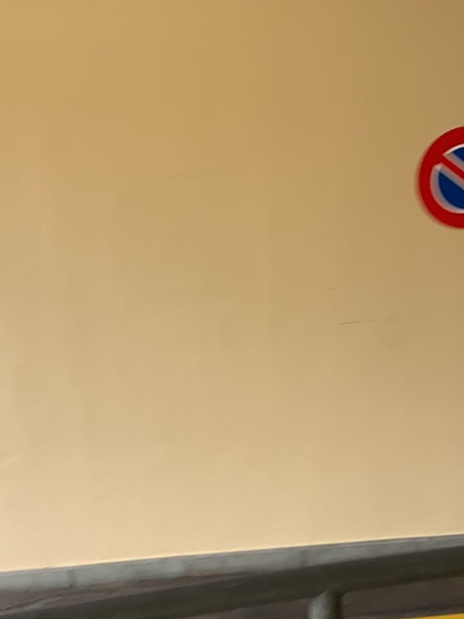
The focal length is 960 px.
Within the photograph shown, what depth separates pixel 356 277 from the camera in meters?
4.87

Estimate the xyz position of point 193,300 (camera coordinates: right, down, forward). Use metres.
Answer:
(-0.20, -0.05, 4.87)

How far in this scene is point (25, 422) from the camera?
4.98 metres

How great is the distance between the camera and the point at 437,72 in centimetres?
467

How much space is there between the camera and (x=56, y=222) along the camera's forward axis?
15.6 feet

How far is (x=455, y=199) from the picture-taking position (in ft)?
15.7

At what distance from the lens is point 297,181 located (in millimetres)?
4762

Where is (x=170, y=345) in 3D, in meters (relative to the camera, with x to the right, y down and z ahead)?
(-0.32, 0.18, 4.92)

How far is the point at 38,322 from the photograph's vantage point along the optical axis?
4864 millimetres

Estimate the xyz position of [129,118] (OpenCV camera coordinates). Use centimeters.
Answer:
(-49, -91, 467)

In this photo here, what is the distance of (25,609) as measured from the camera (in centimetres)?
116

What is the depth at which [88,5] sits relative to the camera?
4.55m
